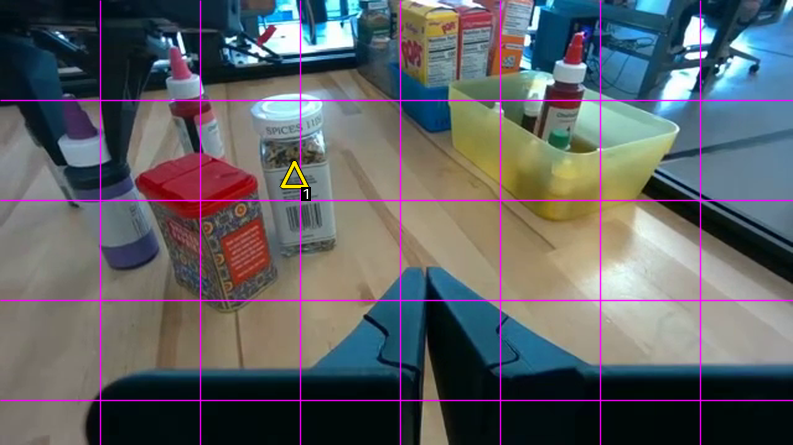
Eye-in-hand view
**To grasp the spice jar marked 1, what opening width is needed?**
About 4.1 centimetres, judging by the image.

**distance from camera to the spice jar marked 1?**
It's roughly 26.1 centimetres from the lens.

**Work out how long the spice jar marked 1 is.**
Best guess, 11.1 centimetres.

